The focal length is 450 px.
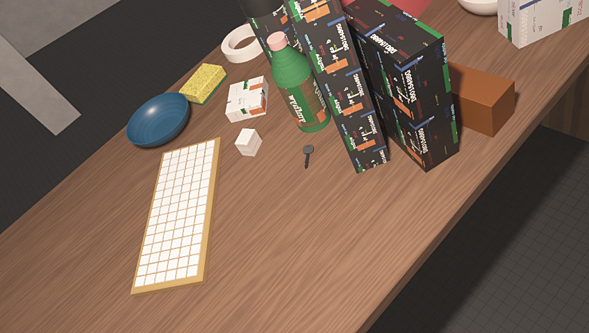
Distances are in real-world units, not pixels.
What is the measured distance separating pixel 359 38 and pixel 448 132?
0.18m

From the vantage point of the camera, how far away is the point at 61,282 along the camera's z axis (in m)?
0.81

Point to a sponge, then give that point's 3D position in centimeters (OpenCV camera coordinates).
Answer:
(203, 83), at (-19.5, -17.9, 97.7)

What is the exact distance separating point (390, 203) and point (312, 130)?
215 mm

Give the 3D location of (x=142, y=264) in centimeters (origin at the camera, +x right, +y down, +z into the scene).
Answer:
(-24.9, 16.1, 74.4)

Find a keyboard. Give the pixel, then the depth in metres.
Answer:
(180, 220), 0.774 metres

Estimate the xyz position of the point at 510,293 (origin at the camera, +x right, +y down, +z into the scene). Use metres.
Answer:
(0.551, 0.324, 1.159)

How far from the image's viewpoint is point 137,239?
80.7 cm

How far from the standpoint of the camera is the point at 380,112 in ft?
2.31

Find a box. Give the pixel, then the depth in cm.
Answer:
(405, 79), 54.0 cm

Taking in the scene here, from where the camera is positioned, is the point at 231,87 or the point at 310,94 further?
the point at 231,87

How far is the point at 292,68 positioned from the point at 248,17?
0.19 meters

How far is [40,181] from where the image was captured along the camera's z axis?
2237 mm

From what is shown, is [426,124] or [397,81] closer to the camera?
[397,81]

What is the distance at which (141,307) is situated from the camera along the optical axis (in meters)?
0.71

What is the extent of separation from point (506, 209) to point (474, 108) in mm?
762

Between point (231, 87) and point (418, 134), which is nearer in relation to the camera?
point (418, 134)

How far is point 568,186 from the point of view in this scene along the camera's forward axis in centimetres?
127.5

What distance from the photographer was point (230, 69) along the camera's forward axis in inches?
40.60

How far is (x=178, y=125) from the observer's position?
0.91m
